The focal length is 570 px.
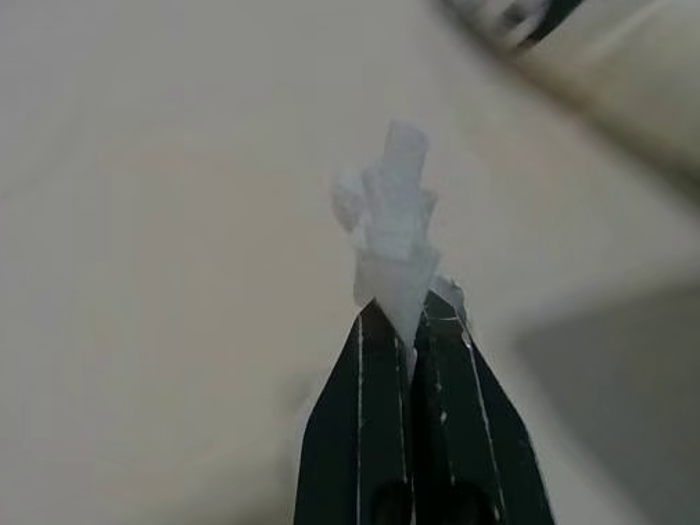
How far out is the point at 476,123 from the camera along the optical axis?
0.38 metres

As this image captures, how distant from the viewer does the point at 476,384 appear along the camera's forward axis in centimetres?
7.6

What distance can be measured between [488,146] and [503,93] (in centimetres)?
6.2

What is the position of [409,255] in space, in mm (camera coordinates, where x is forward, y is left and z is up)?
(94, -10, 1)

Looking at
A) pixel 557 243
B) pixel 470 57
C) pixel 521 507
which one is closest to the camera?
pixel 521 507

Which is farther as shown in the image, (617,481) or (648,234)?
(648,234)

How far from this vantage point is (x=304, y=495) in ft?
0.22

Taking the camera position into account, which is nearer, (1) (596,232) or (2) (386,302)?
(2) (386,302)

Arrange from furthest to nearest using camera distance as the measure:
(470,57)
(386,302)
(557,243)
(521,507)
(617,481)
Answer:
1. (470,57)
2. (557,243)
3. (617,481)
4. (386,302)
5. (521,507)

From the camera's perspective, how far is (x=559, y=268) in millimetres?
300

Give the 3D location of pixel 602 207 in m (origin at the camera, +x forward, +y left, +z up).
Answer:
(0.331, -0.150, 0.033)

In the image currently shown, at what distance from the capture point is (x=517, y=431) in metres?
0.07

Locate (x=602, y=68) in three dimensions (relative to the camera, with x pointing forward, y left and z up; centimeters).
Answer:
(33.4, -15.3, 11.8)

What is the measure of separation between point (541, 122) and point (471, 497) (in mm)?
358

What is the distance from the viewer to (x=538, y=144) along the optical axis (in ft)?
1.20

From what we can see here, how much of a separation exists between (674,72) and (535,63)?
0.09 m

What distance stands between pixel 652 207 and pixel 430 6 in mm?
265

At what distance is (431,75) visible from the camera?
41.3cm

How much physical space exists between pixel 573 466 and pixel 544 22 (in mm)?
270

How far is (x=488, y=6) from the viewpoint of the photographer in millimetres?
387

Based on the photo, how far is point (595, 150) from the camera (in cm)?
36.5

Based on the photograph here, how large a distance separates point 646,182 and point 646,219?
34mm
